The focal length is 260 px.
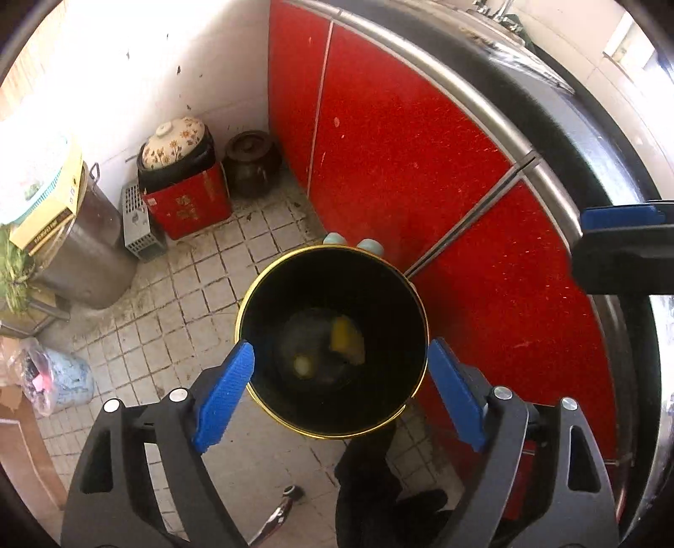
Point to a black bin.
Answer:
(332, 342)

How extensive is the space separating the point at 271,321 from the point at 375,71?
1.388 feet

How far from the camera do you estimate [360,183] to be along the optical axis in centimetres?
46.5

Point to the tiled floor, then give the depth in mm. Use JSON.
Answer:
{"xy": [185, 312], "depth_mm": 738}

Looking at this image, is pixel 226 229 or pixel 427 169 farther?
pixel 226 229

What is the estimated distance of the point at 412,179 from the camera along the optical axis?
329 mm

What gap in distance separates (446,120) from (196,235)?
0.890 metres

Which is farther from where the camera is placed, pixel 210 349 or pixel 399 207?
pixel 210 349

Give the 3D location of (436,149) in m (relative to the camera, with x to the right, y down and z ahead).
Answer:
(0.114, -0.146, 0.262)

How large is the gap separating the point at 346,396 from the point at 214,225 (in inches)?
30.03

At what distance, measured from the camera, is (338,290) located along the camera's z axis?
17.83 inches

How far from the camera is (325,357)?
18.60 inches

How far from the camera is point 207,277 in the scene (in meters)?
0.797

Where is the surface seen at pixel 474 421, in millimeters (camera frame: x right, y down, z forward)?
(43, 46, 64)

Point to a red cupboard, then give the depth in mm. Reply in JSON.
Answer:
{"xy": [400, 139], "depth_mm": 311}

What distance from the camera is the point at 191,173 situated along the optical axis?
0.615m

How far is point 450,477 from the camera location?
0.646 meters

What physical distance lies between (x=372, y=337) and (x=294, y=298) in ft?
0.543

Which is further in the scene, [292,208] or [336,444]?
[292,208]

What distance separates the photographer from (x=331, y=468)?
0.623 m
